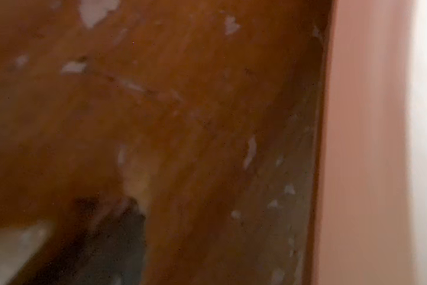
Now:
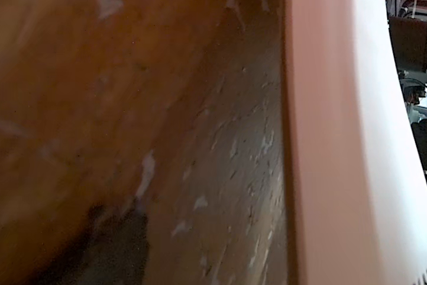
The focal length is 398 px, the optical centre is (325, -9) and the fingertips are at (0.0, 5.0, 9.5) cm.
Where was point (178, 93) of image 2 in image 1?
[275, 97]
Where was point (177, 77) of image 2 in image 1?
[273, 84]
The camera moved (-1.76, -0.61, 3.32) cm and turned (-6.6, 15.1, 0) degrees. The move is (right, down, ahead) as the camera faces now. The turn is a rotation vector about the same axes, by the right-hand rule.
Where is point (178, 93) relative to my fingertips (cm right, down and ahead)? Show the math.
Same point in image 1: (275, 97)
Lens distortion: small, but non-square pixels can throw off triangulation
Estimated depth ≈ 10.8 cm
Right of the camera ≈ -4.0 cm
Down from the camera ≈ 2.6 cm
From the fingertips = (right, down, depth) − fingertips = (-4.0, 2.6, 10.8) − (0.0, 5.0, 9.5) = (-4.0, -2.4, 1.3) cm
Between the fingers? no
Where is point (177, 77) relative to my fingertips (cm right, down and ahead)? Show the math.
Same point in image 1: (273, 84)
Lens distortion: small
Without the rotation = (273, 84) rotated by (6.6, -15.1, 0) degrees = (162, 41)
Shift in y = 41 − 77 = -36 px
Pixels from centre = 41 − (-9) = 50 px
Depth = (focal length × move down − pixels from centre × move ahead) ÷ shift = (398 × (-0.61) − 50 × 3.32) ÷ (-36) = (-242.78 − 166) ÷ (-36) = -408.78 ÷ (-36) = 11.4 cm
Right of the camera ≈ -4.2 cm
Down from the camera ≈ 2.3 cm
From the fingertips = (right, down, depth) − fingertips = (-4.2, 2.3, 11.4) − (0.0, 5.0, 9.5) = (-4.2, -2.7, 1.9) cm
Between the fingers? no
